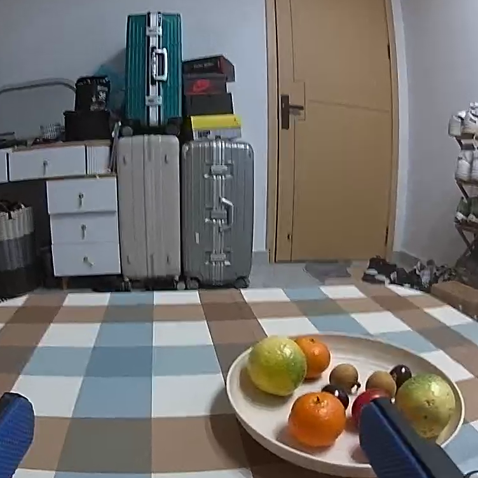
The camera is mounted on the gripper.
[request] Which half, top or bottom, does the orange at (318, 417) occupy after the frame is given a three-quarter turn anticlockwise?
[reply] Bottom
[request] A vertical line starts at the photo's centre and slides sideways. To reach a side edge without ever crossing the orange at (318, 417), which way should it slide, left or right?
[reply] Left
